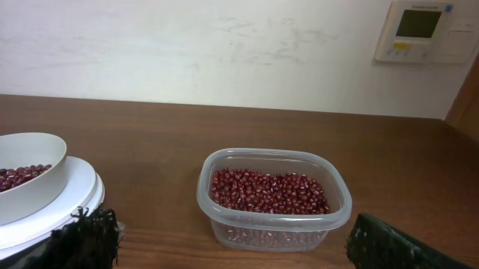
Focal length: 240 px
hand lateral shift for the bowl at <28, 149>:
left by 10.2 in
the container at <251, 231> lateral offset from the jaws:
right by 0.5 in
end effector approach offset of the bowl at <28, 149>:
7.5 in
end effector to the container at <251, 231> axial:
4.2 in
the container at <251, 231> vertical alignment error from the tool axis, hand camera:
down by 4.6 in
